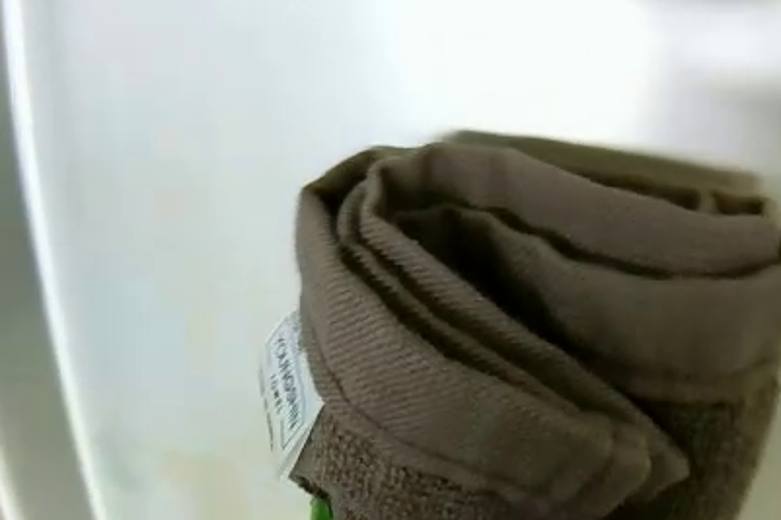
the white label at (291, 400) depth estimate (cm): 12
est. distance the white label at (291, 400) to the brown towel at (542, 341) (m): 0.04
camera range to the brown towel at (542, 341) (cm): 11
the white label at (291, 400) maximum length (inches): 1
